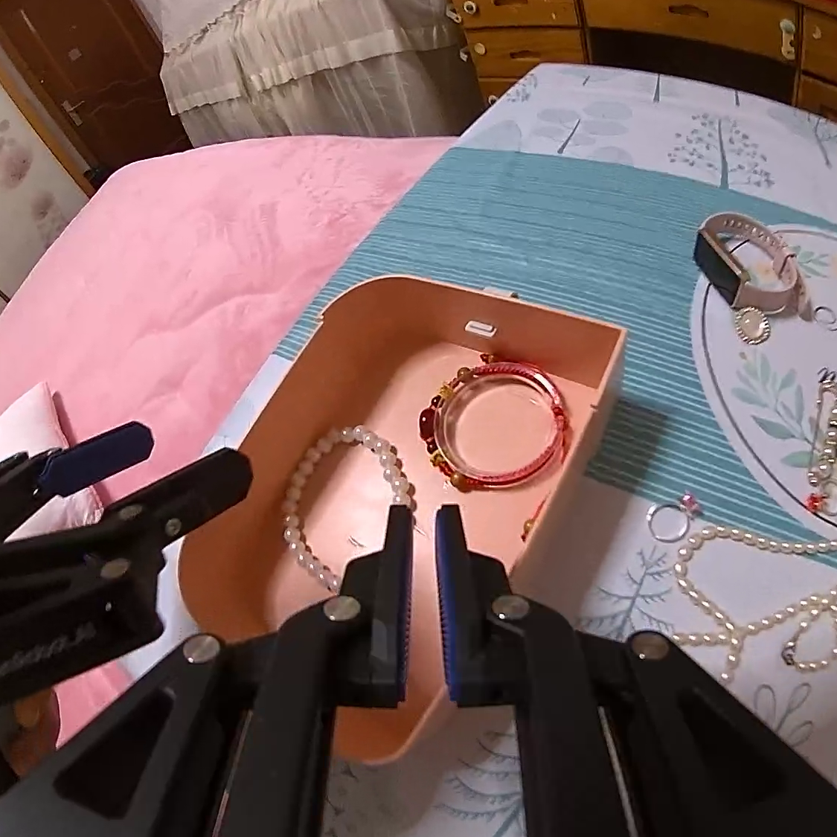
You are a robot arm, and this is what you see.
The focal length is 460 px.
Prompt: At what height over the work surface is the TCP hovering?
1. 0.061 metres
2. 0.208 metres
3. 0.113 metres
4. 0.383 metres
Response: 1

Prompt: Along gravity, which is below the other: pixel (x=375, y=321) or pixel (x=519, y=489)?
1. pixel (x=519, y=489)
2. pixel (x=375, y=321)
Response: 1

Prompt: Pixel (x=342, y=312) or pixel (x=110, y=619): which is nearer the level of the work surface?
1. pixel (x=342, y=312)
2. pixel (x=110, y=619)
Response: 1

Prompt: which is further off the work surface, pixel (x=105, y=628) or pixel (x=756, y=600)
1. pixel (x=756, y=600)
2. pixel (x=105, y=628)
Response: 2

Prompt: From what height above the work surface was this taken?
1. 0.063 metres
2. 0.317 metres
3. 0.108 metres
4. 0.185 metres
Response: 4

